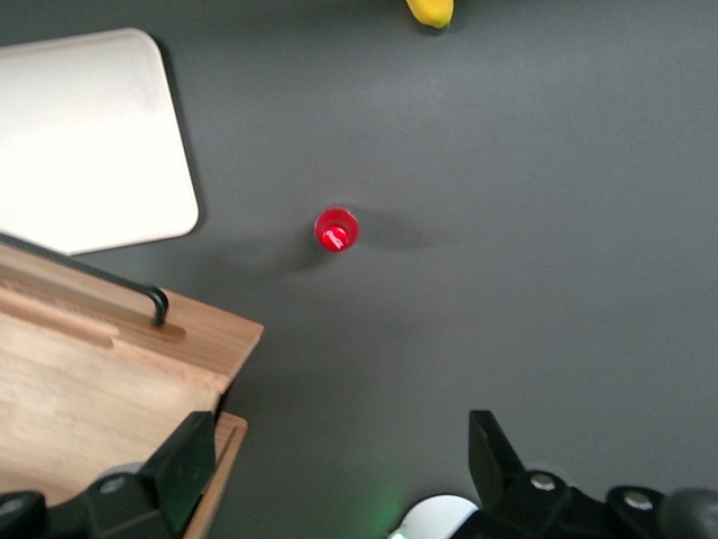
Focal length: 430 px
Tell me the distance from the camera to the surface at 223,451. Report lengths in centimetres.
roughly 59.1 cm
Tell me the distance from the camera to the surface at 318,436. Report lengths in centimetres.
roughly 69.6 cm
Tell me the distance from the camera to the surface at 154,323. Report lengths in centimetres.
roughly 33.8 cm
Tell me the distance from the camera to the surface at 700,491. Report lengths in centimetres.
roughly 9.3 cm
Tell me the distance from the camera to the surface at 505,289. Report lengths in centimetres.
roughly 66.1 cm
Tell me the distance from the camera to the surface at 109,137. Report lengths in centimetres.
roughly 58.4 cm
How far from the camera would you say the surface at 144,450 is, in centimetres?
roughly 41.1 cm
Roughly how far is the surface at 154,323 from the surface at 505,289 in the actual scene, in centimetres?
roughly 49.9 cm
